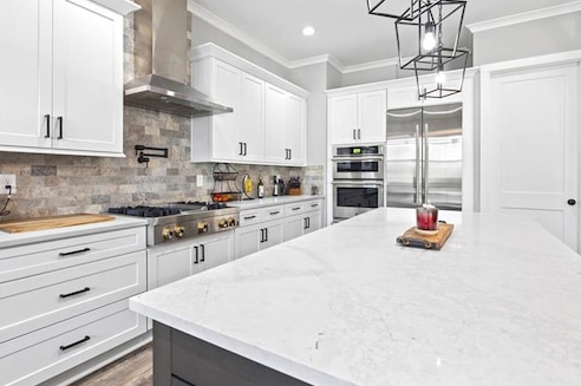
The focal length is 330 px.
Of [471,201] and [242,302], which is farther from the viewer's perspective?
[471,201]

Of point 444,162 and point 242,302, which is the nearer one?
point 242,302

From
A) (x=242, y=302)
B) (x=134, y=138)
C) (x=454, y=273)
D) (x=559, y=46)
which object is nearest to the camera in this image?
(x=242, y=302)

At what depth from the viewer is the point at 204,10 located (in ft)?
10.7

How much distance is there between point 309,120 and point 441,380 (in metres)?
4.48

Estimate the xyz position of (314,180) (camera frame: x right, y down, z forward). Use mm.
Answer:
(348, -200, 4749)

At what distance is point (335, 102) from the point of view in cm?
453

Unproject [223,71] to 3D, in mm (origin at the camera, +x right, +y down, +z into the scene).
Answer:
(-673, -1230, 3219)

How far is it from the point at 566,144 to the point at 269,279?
150 inches

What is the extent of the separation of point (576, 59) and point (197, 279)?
162 inches

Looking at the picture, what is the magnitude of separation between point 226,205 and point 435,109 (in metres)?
2.65

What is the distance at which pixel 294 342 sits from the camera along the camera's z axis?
1.99 feet

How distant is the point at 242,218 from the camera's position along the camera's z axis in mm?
3098

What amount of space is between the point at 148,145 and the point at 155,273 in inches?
44.7

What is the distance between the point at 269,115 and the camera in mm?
3972

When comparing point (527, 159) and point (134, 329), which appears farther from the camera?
point (527, 159)

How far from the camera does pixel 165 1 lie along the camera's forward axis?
265cm

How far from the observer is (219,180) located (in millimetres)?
3634

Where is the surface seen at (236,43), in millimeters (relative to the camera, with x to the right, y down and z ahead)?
(-642, -1794, 3795)

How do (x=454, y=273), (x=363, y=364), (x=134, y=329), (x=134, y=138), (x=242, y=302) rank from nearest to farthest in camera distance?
1. (x=363, y=364)
2. (x=242, y=302)
3. (x=454, y=273)
4. (x=134, y=329)
5. (x=134, y=138)

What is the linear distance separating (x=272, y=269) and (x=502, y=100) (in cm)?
371

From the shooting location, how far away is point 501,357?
0.56 m

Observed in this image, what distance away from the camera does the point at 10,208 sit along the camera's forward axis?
6.52ft
